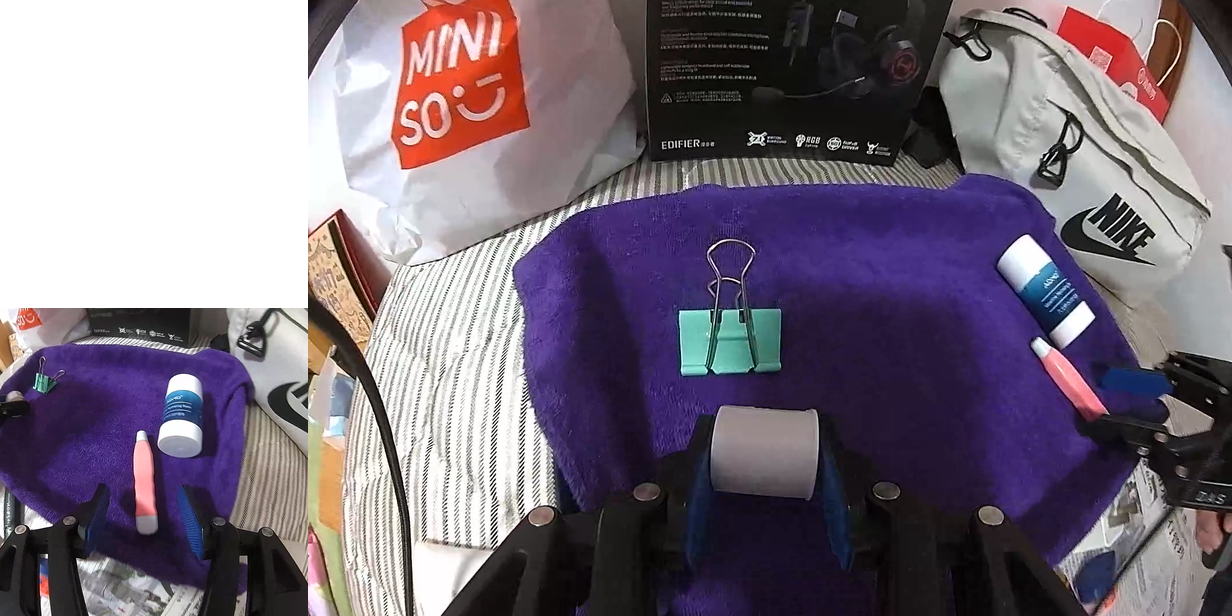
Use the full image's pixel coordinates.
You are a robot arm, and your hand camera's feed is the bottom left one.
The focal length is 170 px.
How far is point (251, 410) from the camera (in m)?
0.18
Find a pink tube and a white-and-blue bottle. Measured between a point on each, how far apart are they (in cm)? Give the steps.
Pink tube: at (145, 481), depth ≈ 12.9 cm
White-and-blue bottle: at (182, 417), depth ≈ 12.7 cm
Gap across the image ≈ 5.7 cm
Depth gap = 12.9 − 12.7 = 0.2 cm
Straight-line distance = √(gap across the image² + depth gap²) = √(5.7² + 0.2²) = 5.7 cm
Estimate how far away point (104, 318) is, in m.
0.26
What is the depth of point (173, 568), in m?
0.10
